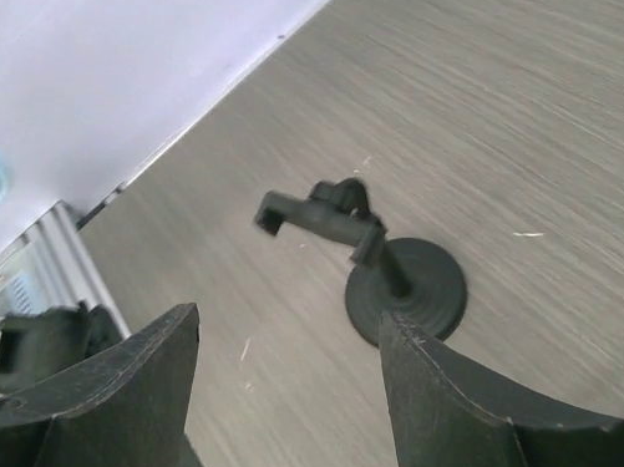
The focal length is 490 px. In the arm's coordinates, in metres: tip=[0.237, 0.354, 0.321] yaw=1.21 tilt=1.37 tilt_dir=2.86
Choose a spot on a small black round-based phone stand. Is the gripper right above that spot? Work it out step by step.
Small black round-based phone stand: pixel (409, 277)
Going straight down, the gripper lands at: (429, 443)
Error right in the image ~ 0.001 m
Error up in the image ~ 0.142 m
Image right, in the arm's axes = (cos(yaw), sin(yaw)) = (cos(1.21), sin(1.21)) = (0.353, 0.936)
Image up, in the arm's axes = (-sin(yaw), cos(yaw)) = (-0.936, 0.353)
Move = error right * image right + error up * image up = 0.001 * (0.353, 0.936) + 0.142 * (-0.936, 0.353) = (-0.133, 0.051) m
New position = tip + move = (0.237, 0.354) + (-0.133, 0.051) = (0.104, 0.405) m
Distance to move = sqrt((-0.133)**2 + 0.051**2) = 0.142 m
Lined up (within 0.02 m)? 0.142 >= 0.02, so no
